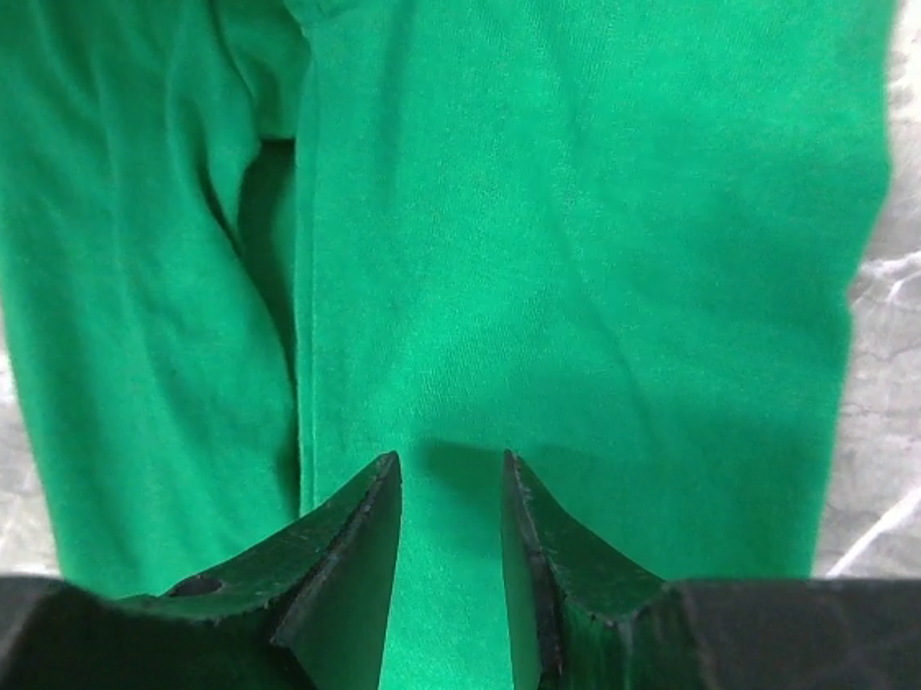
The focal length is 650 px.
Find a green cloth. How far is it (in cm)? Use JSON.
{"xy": [559, 230], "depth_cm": 14.1}
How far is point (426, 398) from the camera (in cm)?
15.7
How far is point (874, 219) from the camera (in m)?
0.129
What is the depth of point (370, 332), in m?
0.155
